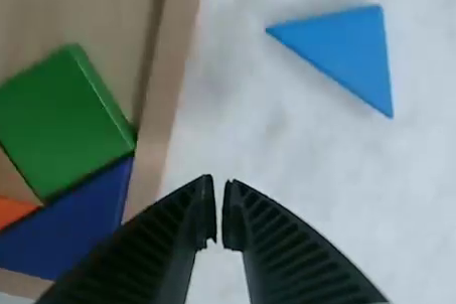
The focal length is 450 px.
width of the green square = 1.5 inches
the green square depth estimate = 5.4 inches
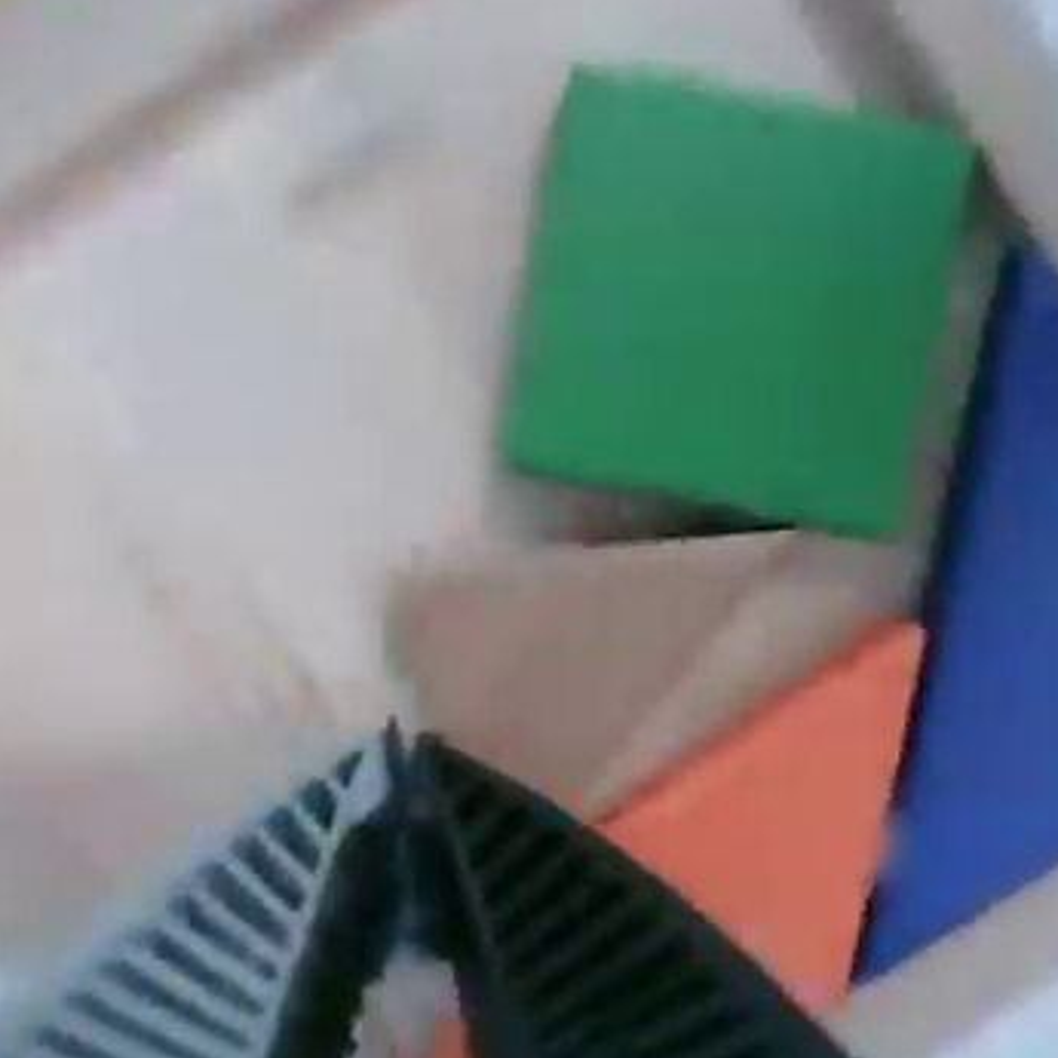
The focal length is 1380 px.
the green square depth estimate = 4.7 inches
